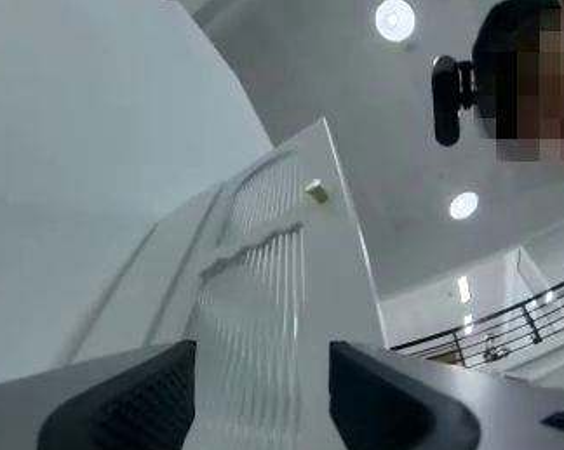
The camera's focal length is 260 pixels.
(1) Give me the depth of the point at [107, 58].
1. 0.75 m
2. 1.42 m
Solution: 1. 0.75 m
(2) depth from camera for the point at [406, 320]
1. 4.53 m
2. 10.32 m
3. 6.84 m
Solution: 3. 6.84 m
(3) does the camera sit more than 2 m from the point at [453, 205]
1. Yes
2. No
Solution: 1. Yes
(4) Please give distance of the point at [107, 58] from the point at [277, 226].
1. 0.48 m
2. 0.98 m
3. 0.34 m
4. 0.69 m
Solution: 2. 0.98 m
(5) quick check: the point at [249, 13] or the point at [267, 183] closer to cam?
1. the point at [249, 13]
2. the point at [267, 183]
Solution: 2. the point at [267, 183]
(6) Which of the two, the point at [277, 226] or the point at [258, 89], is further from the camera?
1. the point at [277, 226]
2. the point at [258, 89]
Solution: 2. the point at [258, 89]
